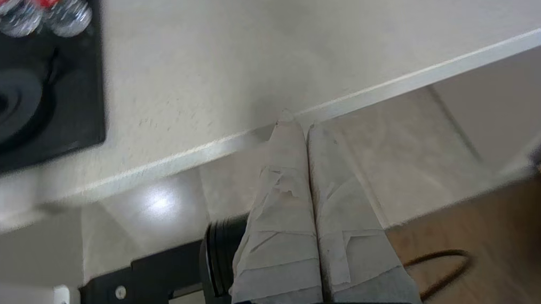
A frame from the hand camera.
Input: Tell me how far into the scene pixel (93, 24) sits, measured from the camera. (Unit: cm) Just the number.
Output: 55.8
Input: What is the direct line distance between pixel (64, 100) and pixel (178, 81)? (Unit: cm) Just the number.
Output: 17.8
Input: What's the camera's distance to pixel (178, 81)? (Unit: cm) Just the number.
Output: 48.2
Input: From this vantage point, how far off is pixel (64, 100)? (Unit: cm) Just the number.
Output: 50.5
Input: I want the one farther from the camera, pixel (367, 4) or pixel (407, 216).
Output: pixel (407, 216)
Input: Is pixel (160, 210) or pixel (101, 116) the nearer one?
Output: pixel (101, 116)
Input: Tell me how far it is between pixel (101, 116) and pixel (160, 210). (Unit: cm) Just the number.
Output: 94.8
